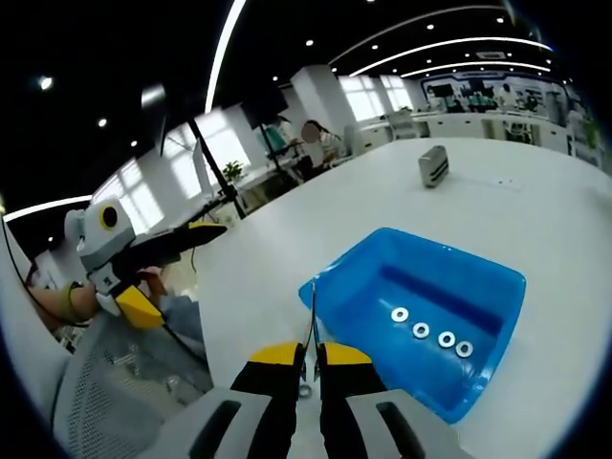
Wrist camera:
Operator: What's the depth of the blue container located at (369,283) in this frame?
Robot: 21.7 cm.
Operator: Estimate depth: the spot at (165,124).
Robot: 50.3 cm.
Operator: camera to the spot at (207,345) longer than camera to the spot at (378,224)?
Robot: No.
Operator: Identify the one closer to the camera: the spot at (305,229) or the spot at (364,82).
Robot: The spot at (305,229).
Operator: Camera-to-spot at (274,301) range?
Robot: 26.5 cm.
Operator: Depth reading at the spot at (161,163)?
Robot: 297.6 cm.
Operator: Between the spot at (274,301) and the blue container located at (369,283), how far is it?
Robot: 12.9 cm.
